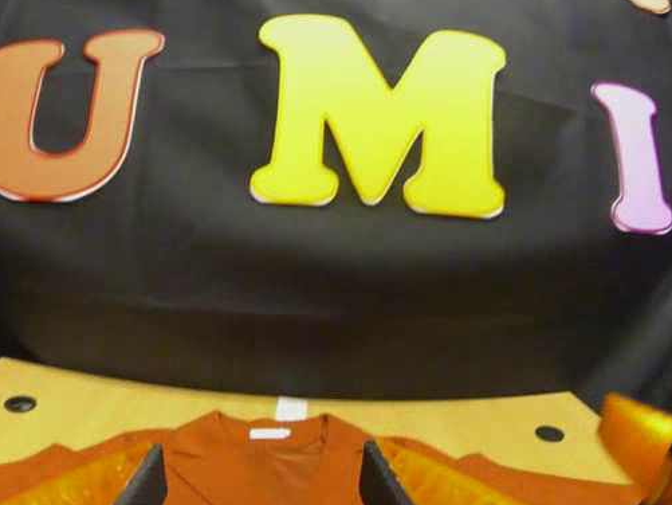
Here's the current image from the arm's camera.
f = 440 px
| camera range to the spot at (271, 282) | 55.2 cm |
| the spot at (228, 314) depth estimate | 55.6 cm |
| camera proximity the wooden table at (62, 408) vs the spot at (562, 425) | the wooden table at (62, 408) |
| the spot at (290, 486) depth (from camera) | 41.2 cm |
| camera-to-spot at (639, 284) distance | 60.4 cm |
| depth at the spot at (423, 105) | 56.6 cm |
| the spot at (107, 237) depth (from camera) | 52.7 cm |
